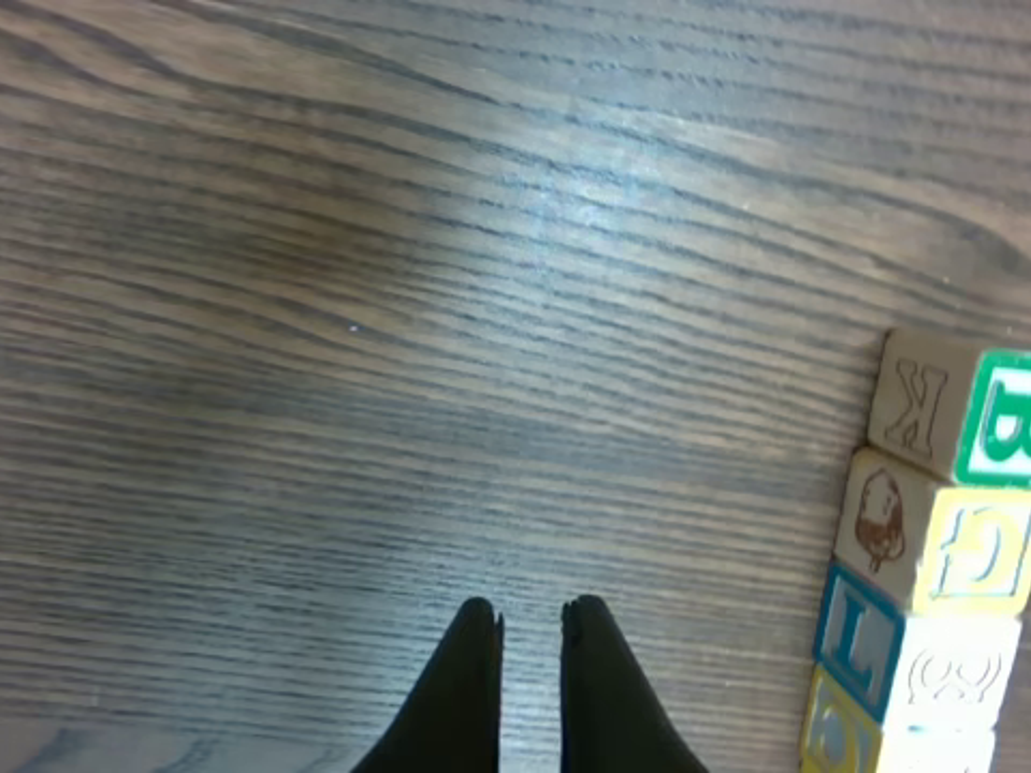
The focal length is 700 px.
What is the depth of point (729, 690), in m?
0.187
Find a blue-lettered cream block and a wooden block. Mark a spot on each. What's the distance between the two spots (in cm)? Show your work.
Blue-lettered cream block: pixel (922, 666), depth: about 15.8 cm
Wooden block: pixel (980, 409), depth: about 14.5 cm
Gap across the image: about 5.9 cm
Depth gap = 15.8 - 14.5 = 1.3 cm
Distance = sqrt(gap across the image^2 + depth gap^2) = sqrt(5.9^2 + 1.3^2) = 6.0 cm
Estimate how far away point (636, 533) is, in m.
0.173
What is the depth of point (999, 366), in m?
0.143
